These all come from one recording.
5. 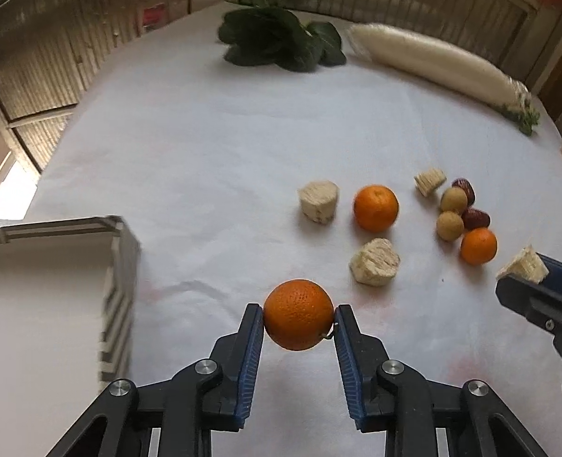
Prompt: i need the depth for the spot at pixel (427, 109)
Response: 30.3 cm

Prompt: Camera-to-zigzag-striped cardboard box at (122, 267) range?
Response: 15.2 cm

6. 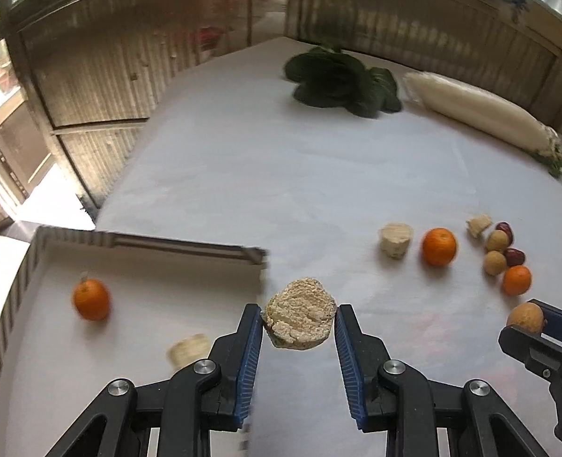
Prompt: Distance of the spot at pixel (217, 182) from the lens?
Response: 27.9 cm

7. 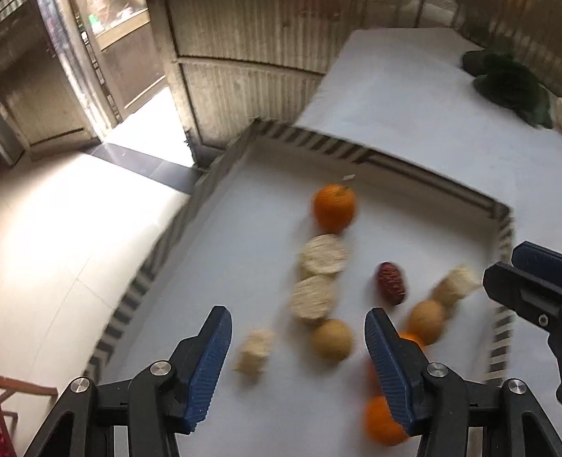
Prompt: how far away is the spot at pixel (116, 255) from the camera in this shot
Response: 109.9 cm

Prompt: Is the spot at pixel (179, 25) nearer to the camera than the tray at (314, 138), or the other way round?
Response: the tray at (314, 138)

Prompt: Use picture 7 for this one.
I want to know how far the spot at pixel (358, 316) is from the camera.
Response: 17.2 cm

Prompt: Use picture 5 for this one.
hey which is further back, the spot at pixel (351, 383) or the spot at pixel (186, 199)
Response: the spot at pixel (186, 199)

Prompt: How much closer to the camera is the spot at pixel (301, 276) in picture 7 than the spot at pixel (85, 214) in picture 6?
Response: 95.1 cm

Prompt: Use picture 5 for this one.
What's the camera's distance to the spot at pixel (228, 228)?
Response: 19.8 cm

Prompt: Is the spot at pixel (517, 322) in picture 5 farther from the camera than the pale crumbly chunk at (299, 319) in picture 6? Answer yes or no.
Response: yes

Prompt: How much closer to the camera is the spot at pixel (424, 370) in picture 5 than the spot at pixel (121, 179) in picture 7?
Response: 117.8 cm

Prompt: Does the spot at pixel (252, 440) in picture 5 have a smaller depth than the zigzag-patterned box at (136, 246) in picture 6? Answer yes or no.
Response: yes

